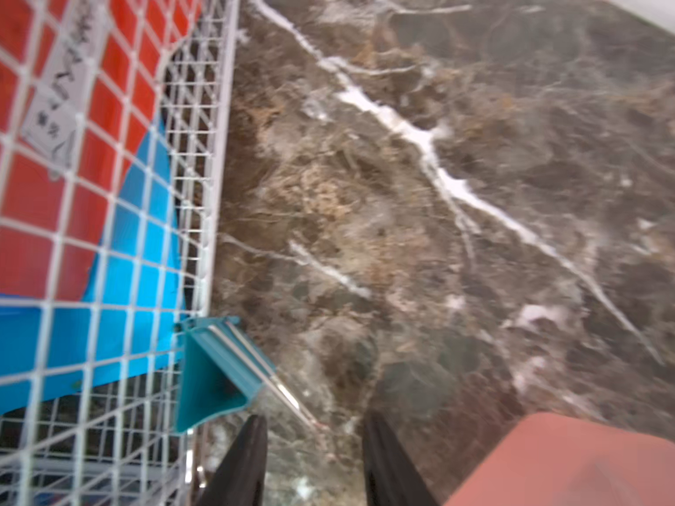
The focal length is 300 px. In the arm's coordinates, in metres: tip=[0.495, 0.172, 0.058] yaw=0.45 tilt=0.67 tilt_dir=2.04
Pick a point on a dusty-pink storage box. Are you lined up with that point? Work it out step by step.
Dusty-pink storage box: at (586, 469)
Going straight down, the gripper lands at: (314, 401)
Error right in the picture: about 0.120 m
Error up in the picture: about -0.025 m
Picture right, in the arm's axes = (cos(yaw), sin(yaw)) = (cos(0.45), sin(0.45)) = (0.900, 0.435)
Picture up, in the arm's axes = (-sin(yaw), cos(yaw)) = (-0.435, 0.900)
Move = error right * picture right + error up * picture up = 0.120 * (0.900, 0.435) + (-0.025) * (-0.435, 0.900) = (0.119, 0.030) m
Target = tip + move = (0.495, 0.172) + (0.119, 0.030) = (0.614, 0.202) m
Length of the move = sqrt(0.119^2 + 0.030^2) = 0.123 m
Lined up (within 0.02 m)? 0.123 >= 0.02, so no
